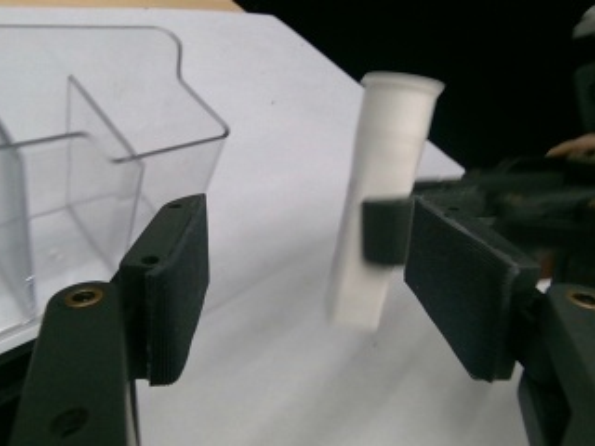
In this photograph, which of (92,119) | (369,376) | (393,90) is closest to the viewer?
(393,90)

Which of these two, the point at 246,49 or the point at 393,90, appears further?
the point at 246,49

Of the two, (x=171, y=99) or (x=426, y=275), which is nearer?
(x=426, y=275)

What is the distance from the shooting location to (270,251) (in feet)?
0.842

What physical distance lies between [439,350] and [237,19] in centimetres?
41.9

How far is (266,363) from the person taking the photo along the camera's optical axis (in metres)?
0.204

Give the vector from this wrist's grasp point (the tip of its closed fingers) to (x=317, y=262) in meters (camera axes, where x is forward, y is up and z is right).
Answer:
(0.154, -0.019, 0.008)

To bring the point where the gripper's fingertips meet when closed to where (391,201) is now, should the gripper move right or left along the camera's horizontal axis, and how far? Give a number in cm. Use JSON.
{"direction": "right", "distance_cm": 2.5}

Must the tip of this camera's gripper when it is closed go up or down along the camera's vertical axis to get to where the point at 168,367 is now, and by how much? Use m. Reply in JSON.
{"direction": "down", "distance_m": 0.020}

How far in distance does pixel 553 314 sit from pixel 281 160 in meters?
0.272

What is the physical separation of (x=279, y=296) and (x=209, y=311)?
0.045m

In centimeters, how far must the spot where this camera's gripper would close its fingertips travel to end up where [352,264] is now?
3.3

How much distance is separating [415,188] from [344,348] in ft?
0.374

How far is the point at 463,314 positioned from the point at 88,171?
11.7 cm

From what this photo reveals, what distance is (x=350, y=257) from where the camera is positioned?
0.143m

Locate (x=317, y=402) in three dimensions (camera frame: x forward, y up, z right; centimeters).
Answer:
(20.2, -9.0, 1.0)

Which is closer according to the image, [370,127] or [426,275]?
[426,275]

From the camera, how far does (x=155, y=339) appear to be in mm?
73

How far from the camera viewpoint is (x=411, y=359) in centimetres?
24.6

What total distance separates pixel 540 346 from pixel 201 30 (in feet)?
1.429

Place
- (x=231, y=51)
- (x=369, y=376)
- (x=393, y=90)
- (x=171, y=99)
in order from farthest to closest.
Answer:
(x=231, y=51), (x=369, y=376), (x=171, y=99), (x=393, y=90)

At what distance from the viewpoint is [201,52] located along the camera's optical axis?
389mm

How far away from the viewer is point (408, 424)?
215 millimetres

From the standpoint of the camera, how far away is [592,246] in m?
0.120

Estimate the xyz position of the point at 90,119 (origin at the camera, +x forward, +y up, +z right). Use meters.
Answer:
(0.162, 0.042, -0.085)

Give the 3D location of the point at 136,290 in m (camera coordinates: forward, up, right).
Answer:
(0.073, -0.013, -0.030)

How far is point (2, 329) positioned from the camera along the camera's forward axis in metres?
0.159
